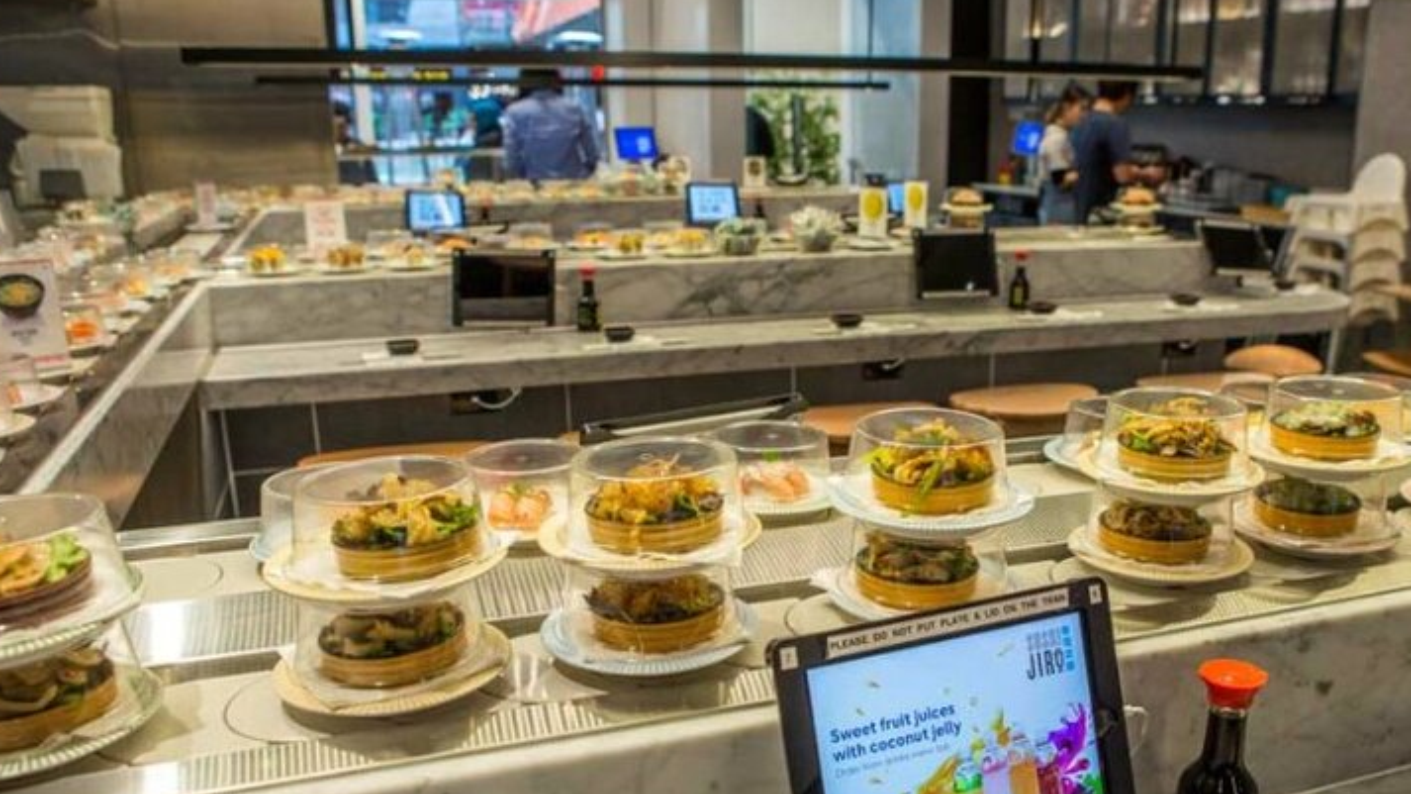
depth of the soy sauce bottle at pixel (1218, 789)
1179 mm
Please tell me how long the white plate at pixel (367, 589) is.
160 mm
How long is the clear plastic lid at pixel (386, 519) at its longest point?
127 mm
